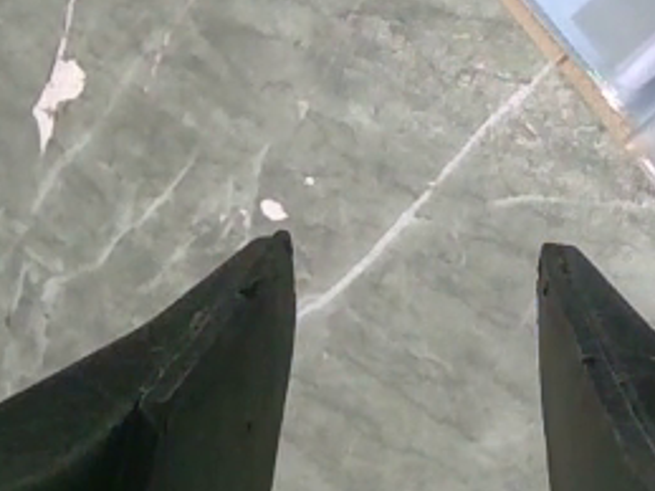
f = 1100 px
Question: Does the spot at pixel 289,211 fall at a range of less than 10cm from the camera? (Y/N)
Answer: N

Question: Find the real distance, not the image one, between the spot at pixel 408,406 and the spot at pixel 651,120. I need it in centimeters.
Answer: ~10.1cm

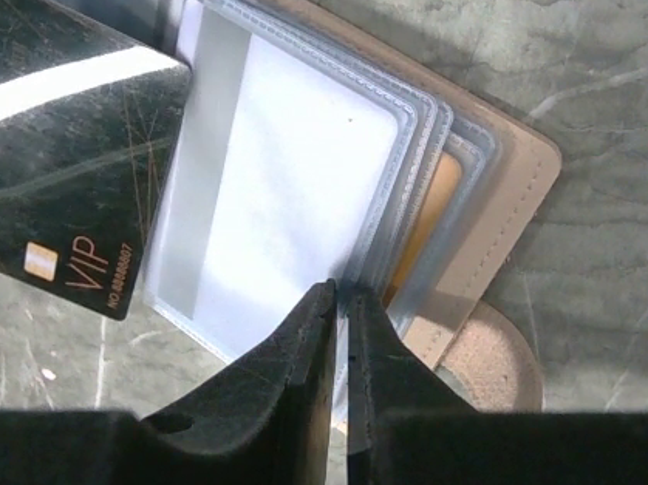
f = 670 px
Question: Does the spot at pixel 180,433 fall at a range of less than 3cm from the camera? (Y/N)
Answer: N

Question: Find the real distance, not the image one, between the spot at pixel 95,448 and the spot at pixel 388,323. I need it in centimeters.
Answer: ~8.6cm

